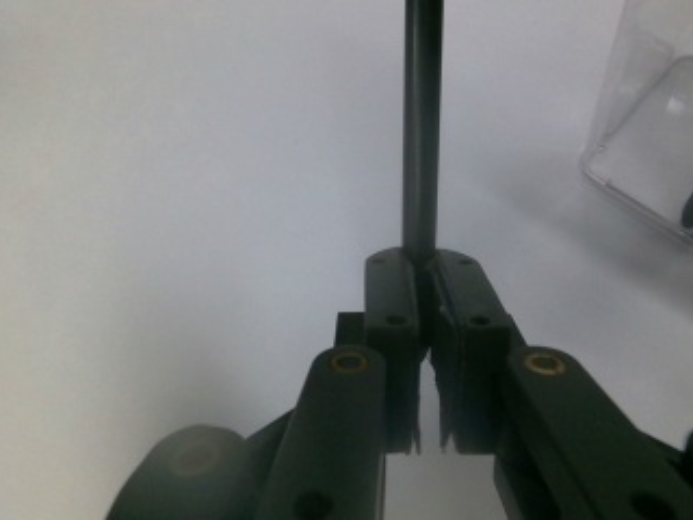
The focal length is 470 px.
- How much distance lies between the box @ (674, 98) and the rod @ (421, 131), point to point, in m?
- about 0.121 metres
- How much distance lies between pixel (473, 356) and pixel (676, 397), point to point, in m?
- about 0.097 metres
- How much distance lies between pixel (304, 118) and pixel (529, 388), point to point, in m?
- about 0.161 metres
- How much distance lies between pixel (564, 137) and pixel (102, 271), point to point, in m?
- about 0.189 metres
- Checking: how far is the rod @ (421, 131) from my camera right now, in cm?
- about 8.2 centimetres
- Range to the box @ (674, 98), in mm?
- about 149 millimetres
